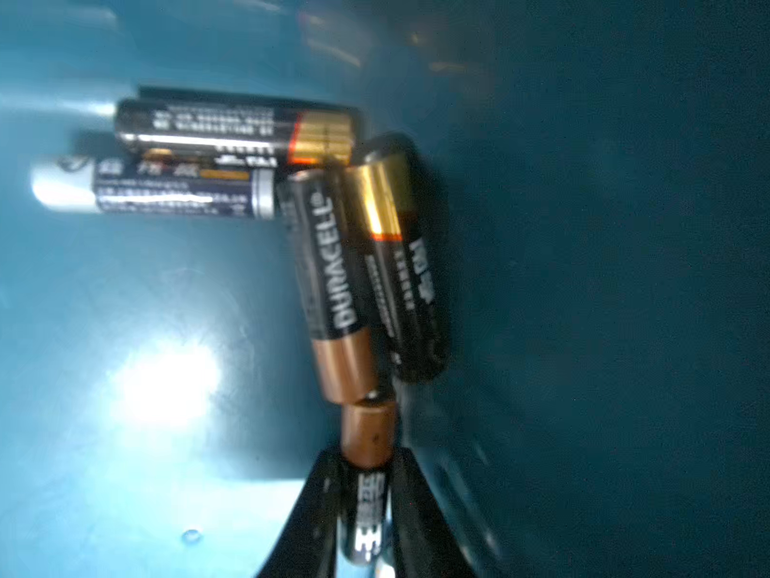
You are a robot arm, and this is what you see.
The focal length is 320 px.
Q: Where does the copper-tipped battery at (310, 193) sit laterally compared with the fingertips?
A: Left 0.8 centimetres
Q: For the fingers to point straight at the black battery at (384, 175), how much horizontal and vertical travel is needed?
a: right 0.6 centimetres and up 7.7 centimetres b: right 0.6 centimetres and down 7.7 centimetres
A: a
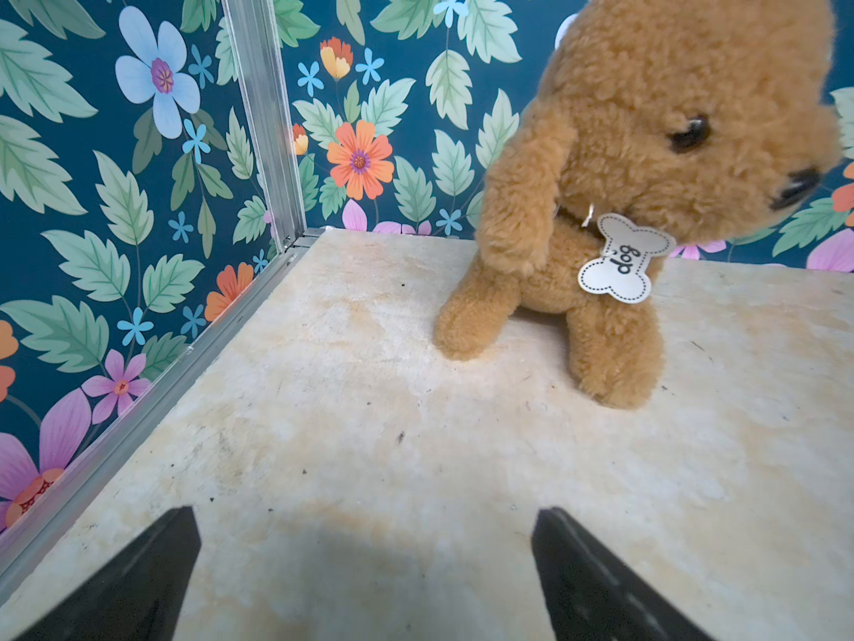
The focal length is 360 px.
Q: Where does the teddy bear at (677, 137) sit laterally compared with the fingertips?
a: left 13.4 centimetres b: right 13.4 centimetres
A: b
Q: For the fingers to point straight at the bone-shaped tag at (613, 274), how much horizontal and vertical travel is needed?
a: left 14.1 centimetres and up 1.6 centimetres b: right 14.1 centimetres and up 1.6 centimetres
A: b
